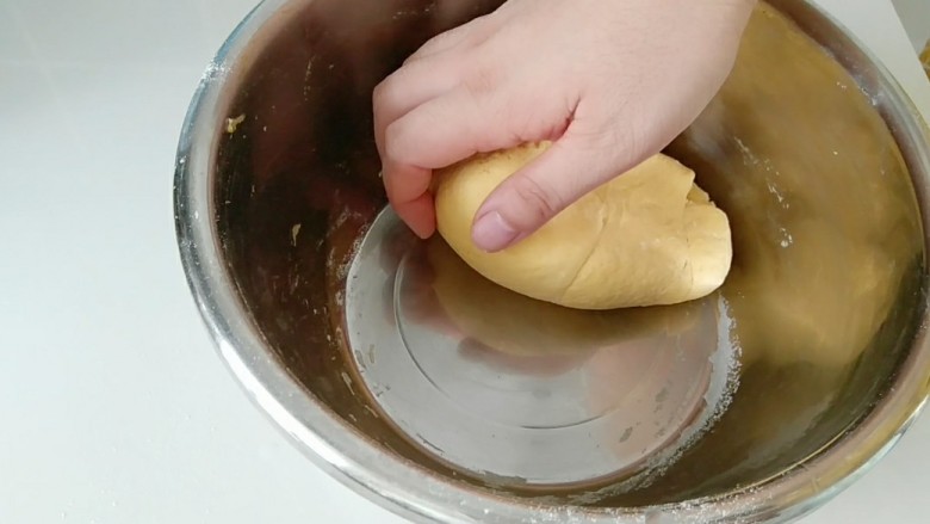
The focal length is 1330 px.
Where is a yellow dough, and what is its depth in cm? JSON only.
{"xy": [597, 235], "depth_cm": 55.2}
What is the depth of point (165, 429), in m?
0.511
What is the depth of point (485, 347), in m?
0.574
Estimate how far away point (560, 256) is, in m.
0.545
